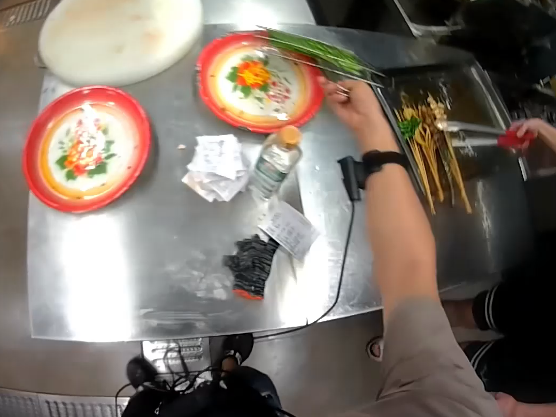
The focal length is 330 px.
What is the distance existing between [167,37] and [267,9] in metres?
0.360

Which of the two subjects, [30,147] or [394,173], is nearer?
[394,173]

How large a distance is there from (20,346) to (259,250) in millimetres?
1417

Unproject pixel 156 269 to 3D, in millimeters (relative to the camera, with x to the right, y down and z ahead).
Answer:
(-243, 125, 624)

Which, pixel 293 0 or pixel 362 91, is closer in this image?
pixel 362 91

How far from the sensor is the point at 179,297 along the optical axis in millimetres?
624

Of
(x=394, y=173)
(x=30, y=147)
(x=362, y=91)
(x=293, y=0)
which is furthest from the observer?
(x=293, y=0)

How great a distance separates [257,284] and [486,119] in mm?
1131

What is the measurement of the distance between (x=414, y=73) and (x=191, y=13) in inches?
28.34

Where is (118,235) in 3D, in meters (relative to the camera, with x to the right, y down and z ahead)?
(-0.329, 0.059, 0.624)

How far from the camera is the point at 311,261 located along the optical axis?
0.701m

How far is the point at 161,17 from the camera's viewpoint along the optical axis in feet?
2.468

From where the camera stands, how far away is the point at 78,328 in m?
0.557

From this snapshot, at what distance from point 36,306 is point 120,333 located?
206 mm

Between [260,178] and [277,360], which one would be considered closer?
[260,178]

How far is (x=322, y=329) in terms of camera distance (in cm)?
165.1

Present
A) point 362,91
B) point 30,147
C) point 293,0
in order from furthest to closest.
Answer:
point 293,0 → point 30,147 → point 362,91

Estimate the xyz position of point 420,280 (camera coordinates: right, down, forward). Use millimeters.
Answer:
(174, 84, 362)

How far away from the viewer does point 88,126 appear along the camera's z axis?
65.0cm

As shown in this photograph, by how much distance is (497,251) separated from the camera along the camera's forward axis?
7.008ft

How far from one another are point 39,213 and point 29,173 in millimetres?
101

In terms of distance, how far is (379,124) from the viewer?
479 millimetres

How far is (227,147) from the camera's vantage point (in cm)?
64.8
